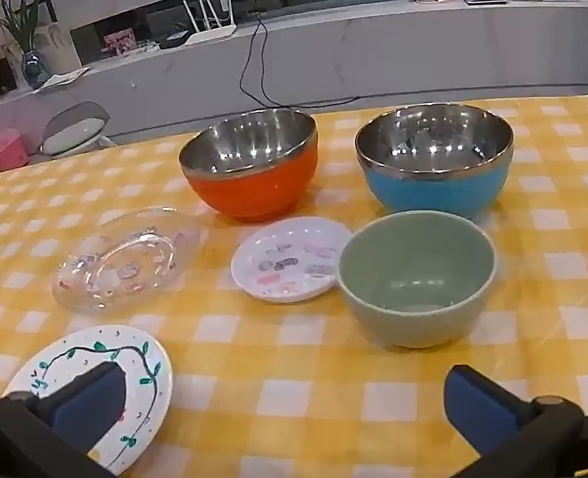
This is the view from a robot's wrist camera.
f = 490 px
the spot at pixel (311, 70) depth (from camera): 168 centimeters.
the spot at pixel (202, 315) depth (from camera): 36 centimeters.
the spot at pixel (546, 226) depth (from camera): 35 centimeters.
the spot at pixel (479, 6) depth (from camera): 144 centimeters.
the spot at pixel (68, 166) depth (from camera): 69 centimeters.
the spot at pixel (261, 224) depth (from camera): 44 centimeters.
